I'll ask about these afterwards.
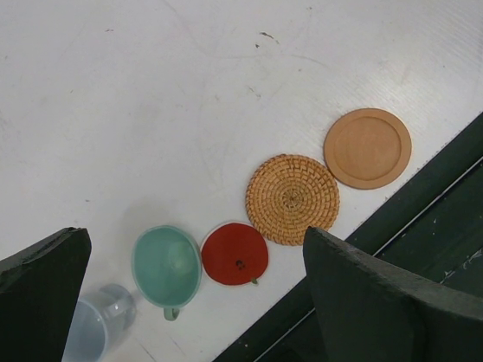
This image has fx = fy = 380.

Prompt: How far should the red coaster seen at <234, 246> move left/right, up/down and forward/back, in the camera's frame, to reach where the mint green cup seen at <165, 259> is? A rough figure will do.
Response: Left 3 inches, then down 1 inch, then forward 1 inch.

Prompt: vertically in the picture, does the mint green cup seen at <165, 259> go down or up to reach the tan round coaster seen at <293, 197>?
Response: Up.

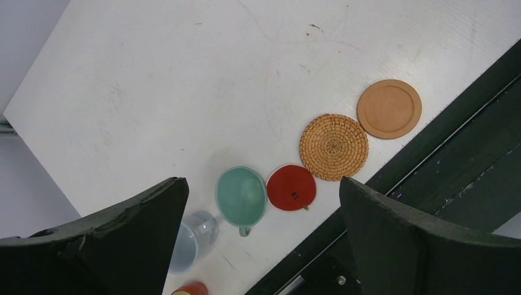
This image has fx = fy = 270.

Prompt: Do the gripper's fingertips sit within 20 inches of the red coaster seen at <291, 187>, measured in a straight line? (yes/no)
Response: Yes.

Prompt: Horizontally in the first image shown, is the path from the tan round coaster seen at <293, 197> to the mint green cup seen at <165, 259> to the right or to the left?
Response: Left.

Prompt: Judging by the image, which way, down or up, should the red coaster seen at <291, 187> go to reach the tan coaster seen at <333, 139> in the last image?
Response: Up.

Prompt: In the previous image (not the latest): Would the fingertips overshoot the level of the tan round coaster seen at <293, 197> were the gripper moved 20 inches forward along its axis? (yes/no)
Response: Yes.

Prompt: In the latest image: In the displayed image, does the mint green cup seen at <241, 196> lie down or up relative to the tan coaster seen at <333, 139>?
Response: Down.

